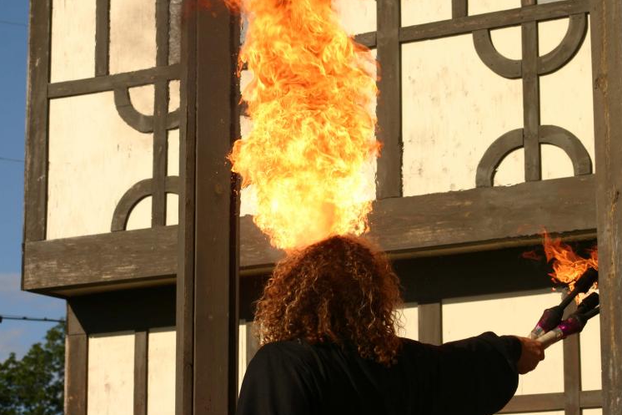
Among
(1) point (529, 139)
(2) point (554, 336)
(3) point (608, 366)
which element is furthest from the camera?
(1) point (529, 139)

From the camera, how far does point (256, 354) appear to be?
20.8ft

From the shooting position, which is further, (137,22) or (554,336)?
(137,22)

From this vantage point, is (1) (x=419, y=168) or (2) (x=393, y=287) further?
(1) (x=419, y=168)

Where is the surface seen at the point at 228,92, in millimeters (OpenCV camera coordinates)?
(-271, -380, 6900)

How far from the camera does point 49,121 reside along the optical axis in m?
17.8

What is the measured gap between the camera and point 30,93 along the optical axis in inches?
706

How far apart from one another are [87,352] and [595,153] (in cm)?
1204

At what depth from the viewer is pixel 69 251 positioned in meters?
17.1

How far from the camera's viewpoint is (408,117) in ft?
50.6

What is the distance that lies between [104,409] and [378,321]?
1160 cm

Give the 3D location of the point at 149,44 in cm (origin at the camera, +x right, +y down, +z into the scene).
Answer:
(-134, -135, 1733)

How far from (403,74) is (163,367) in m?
3.58

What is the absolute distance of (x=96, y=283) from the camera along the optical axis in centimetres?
1706

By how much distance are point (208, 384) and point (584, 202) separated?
7669 mm

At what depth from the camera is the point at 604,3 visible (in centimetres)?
633

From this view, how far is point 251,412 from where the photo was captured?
6.07m

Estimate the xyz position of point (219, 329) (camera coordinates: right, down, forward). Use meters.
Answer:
(-0.29, 0.39, 6.67)

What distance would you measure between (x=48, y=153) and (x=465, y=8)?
4.26m

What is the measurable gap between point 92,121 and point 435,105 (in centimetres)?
350

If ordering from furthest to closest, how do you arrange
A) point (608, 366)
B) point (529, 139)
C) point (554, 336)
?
point (529, 139) → point (554, 336) → point (608, 366)

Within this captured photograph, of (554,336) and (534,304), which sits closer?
(554,336)

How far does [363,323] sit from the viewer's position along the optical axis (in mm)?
6339
